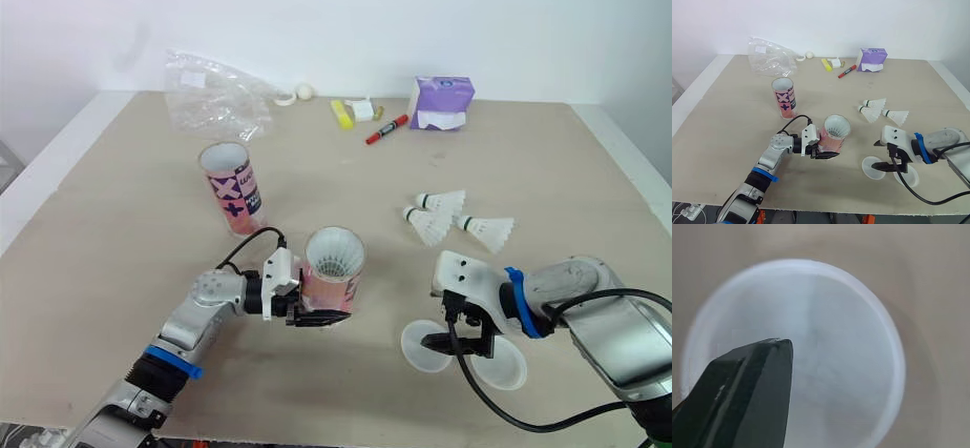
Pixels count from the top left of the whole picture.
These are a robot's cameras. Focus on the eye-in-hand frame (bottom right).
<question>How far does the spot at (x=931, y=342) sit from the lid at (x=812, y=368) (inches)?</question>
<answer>1.5</answer>
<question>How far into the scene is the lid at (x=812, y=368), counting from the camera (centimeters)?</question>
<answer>11.2</answer>
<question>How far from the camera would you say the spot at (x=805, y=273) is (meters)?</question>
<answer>0.114</answer>
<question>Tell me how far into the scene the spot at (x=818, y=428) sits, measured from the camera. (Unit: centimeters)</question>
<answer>11.1</answer>
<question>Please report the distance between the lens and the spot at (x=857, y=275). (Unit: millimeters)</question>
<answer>112</answer>
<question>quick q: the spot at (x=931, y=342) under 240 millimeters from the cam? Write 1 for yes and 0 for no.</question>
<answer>1</answer>
